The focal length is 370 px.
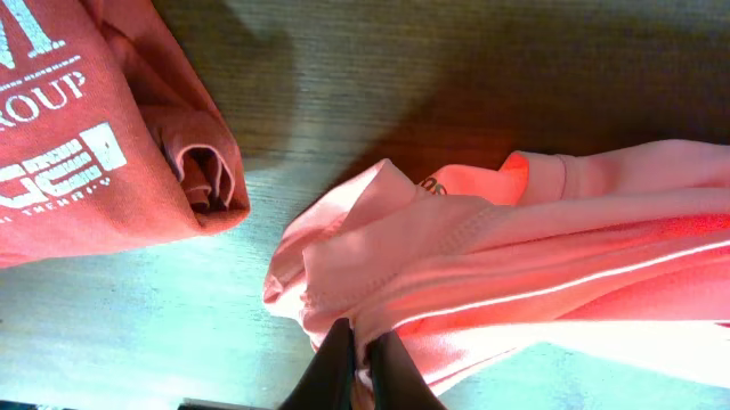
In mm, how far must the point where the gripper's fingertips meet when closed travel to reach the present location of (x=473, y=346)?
38

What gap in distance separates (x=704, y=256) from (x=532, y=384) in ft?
0.679

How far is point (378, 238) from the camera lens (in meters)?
0.119

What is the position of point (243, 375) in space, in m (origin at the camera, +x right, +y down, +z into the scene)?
(-0.106, 0.146, 0.318)

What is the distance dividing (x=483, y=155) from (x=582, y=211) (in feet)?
0.162

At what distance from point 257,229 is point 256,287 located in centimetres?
5.3

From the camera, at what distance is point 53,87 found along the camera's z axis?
10.9cm

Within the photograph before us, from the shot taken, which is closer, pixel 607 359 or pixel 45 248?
pixel 45 248

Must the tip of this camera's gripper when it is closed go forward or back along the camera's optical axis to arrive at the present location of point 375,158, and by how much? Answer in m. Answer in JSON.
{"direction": "forward", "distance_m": 0.064}

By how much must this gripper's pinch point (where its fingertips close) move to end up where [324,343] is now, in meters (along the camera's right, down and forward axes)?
(-0.008, -0.005, -0.017)

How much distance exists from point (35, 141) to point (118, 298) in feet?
0.602

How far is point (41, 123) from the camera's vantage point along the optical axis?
0.363 ft

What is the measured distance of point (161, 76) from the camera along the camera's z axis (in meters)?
0.138

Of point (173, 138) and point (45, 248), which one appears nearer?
point (173, 138)

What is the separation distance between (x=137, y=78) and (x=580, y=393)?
33.9cm

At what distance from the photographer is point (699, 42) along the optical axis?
0.389ft

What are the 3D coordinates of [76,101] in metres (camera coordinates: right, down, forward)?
(-0.089, -0.032, 0.112)

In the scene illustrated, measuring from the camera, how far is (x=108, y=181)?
12.4 centimetres

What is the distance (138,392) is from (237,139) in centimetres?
35.0

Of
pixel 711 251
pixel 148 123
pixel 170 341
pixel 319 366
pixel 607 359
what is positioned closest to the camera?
pixel 319 366

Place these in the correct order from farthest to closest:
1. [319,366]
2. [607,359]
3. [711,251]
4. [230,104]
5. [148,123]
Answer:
[607,359] → [230,104] → [148,123] → [711,251] → [319,366]

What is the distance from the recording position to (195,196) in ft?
0.461

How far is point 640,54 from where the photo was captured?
0.122 m

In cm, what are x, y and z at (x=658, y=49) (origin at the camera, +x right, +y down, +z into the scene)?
(9.7, -5.2, 12.1)

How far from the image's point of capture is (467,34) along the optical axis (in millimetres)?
124

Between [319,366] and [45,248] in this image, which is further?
[45,248]

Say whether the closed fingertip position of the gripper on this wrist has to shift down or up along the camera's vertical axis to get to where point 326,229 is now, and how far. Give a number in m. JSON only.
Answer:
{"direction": "up", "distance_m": 0.023}
